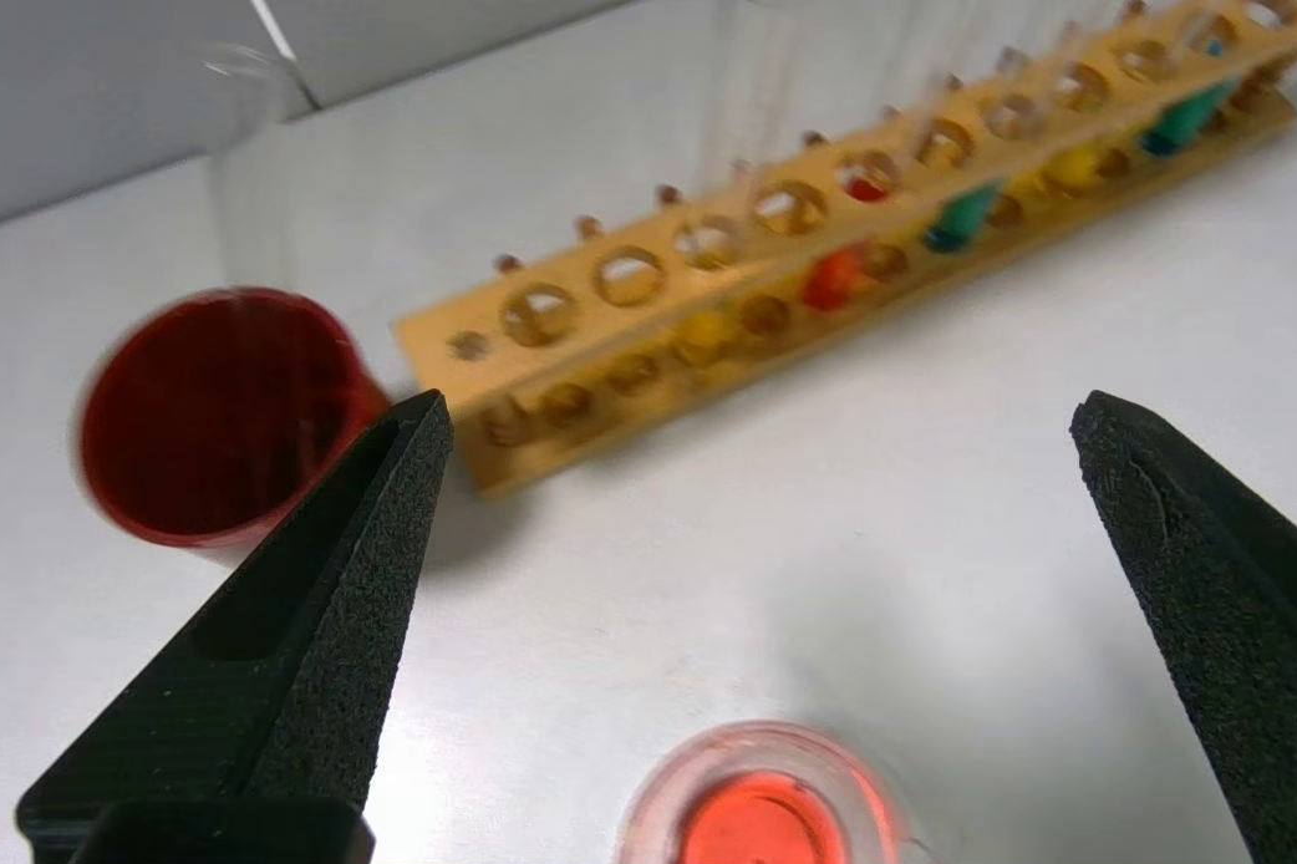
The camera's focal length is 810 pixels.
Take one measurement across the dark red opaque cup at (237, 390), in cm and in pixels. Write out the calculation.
Actual span ≈ 8.1 cm
Opposite edges: (115, 522), (318, 305)
Span in pixels = √((318 − 115)² + (522 − 305)²) = 297 px
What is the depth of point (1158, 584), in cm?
9.8
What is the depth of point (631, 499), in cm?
31.4
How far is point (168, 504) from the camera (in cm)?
25.2
